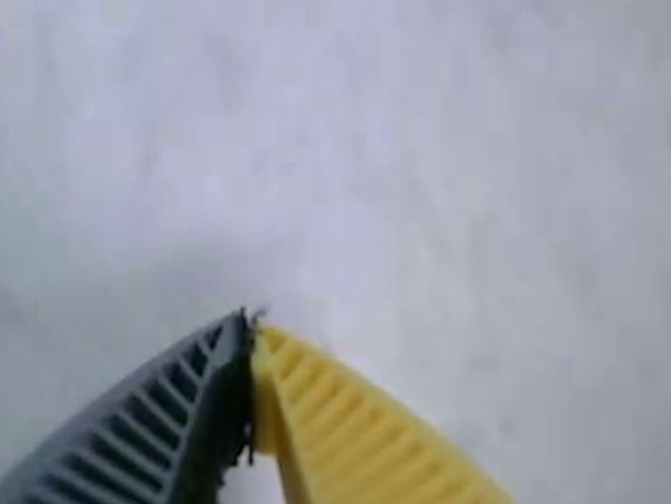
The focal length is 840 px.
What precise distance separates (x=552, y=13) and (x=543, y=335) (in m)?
0.051

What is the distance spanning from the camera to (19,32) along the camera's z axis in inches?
5.26

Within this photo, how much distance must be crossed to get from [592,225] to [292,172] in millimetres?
47

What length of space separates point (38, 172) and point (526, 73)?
0.262 ft

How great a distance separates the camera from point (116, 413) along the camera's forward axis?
10.4cm

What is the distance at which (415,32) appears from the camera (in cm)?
13.4

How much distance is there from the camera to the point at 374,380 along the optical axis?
13.4 cm

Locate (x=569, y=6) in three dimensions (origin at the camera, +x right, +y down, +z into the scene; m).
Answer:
(0.037, -0.039, 0.134)

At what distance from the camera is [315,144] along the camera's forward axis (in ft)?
0.438

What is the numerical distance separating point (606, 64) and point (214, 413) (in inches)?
3.19

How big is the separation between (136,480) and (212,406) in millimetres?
16

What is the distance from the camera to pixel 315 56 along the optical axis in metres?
0.134

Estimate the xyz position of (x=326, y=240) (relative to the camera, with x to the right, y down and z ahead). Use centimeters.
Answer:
(-0.1, -0.2, 13.3)

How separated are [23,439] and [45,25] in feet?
0.218

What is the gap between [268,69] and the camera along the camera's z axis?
0.134 m

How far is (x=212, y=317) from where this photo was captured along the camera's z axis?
0.133 meters

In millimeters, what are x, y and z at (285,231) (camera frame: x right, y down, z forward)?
(-8, -3, 133)

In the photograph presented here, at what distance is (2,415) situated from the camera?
0.133 m
